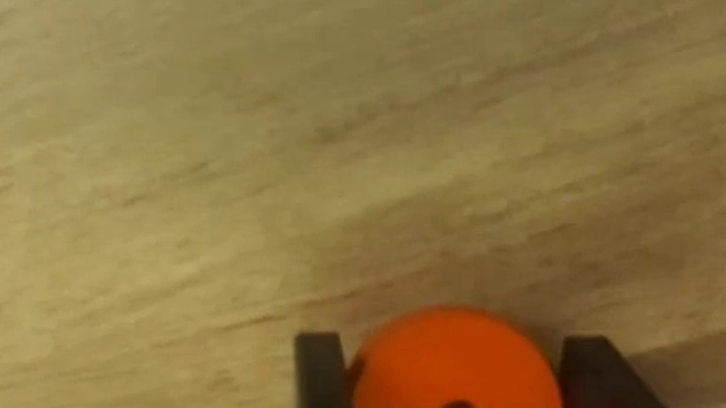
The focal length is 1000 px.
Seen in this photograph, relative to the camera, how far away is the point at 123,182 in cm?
18.6

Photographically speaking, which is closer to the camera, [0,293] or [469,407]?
[469,407]

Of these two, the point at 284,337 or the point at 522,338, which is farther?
the point at 284,337

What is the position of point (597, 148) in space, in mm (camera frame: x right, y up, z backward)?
(41, 10, -184)

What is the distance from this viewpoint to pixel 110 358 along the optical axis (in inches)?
7.40

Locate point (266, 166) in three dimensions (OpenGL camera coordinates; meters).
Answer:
(-0.018, 0.007, -0.185)

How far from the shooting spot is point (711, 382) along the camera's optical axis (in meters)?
0.187

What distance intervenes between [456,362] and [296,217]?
0.139 ft

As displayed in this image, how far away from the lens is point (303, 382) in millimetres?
146

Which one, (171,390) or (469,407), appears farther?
(171,390)

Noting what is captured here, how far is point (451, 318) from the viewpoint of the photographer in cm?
16.5

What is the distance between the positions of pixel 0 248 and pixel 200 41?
5.5cm

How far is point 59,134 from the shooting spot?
0.186m

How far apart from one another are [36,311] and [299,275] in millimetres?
51

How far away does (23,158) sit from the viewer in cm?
18.6

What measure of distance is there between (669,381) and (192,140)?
9.8cm

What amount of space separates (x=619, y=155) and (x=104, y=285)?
0.319ft

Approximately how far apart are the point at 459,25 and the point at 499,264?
0.043 metres

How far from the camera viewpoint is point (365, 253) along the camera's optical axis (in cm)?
18.6

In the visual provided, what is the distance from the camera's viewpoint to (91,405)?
18.9cm

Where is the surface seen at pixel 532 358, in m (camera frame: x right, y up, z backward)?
(0.027, -0.025, -0.164)
